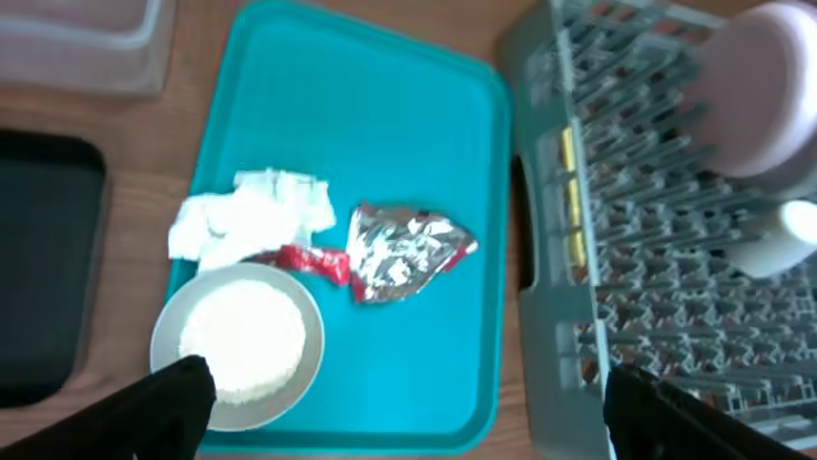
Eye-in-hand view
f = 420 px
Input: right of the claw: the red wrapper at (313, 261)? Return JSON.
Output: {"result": false}
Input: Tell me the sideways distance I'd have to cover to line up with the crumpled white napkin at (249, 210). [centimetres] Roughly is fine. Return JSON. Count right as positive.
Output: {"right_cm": -13}
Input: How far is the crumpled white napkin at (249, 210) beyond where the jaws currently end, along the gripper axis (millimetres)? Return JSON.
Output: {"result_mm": 233}
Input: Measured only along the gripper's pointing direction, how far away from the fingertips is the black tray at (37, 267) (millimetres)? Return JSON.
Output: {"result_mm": 196}
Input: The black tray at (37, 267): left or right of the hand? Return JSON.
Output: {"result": "left"}
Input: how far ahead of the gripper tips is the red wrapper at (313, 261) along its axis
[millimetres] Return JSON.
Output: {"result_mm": 251}
